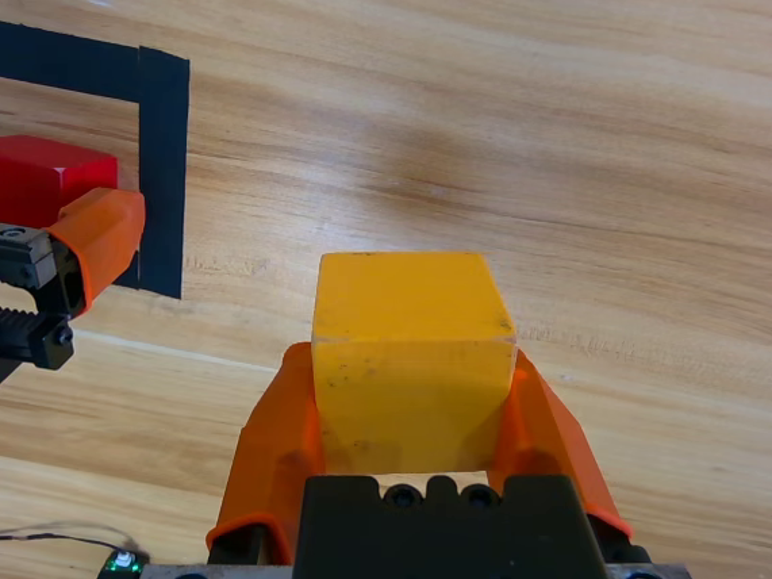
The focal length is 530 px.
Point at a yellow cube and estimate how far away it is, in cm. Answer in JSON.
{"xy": [413, 329], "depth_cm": 11.3}
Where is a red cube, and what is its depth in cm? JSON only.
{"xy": [31, 176], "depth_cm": 18.3}
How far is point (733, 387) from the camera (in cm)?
25.3
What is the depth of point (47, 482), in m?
0.304
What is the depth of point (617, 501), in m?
0.287
